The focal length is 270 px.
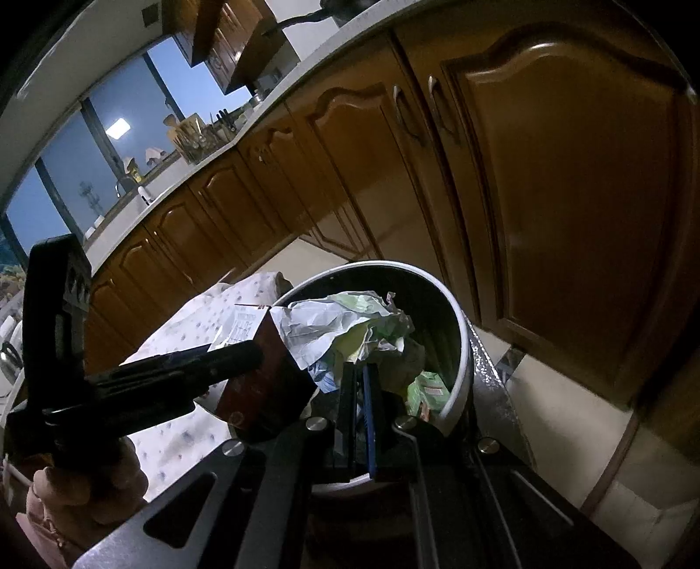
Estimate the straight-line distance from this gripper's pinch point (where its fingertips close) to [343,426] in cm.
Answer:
4.7

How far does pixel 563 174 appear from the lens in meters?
0.23

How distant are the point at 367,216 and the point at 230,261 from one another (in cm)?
111.6

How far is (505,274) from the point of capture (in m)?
0.47

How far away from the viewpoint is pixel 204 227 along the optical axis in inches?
53.58

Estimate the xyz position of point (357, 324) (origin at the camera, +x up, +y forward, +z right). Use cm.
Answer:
(-1.1, 13.0, 0.1)

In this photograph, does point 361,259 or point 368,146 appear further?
point 361,259

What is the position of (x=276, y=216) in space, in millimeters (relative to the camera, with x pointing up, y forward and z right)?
(539, 1587, -502)

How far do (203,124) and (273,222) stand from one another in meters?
0.95

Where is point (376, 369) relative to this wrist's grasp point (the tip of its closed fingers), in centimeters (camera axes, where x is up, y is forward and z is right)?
(0.6, -1.2, 0.8)

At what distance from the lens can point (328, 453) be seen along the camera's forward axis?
0.07 metres

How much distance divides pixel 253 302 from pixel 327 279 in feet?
0.47

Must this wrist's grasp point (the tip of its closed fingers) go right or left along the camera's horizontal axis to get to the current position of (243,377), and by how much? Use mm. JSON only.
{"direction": "left", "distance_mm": 74}

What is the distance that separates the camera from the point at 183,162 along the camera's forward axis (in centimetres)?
147.4

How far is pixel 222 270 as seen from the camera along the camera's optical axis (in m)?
1.52

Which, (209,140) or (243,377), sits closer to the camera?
(243,377)

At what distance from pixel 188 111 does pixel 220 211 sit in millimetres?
1107

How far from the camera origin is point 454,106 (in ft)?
0.95

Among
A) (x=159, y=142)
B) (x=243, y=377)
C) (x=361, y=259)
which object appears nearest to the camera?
(x=243, y=377)

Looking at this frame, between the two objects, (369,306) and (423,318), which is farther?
(423,318)

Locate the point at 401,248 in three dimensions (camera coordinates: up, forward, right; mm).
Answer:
(149, 745, 128)

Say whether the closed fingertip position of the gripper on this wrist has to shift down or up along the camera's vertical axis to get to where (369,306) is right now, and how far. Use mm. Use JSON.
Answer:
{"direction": "up", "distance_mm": 34}

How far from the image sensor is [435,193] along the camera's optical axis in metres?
0.47

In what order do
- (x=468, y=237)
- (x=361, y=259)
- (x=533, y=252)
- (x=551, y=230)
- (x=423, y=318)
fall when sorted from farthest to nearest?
(x=361, y=259) > (x=468, y=237) > (x=533, y=252) > (x=551, y=230) > (x=423, y=318)

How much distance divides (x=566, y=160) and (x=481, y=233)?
23.8 cm

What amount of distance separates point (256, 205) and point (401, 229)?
1167 millimetres

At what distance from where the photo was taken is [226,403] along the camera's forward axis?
14.7cm
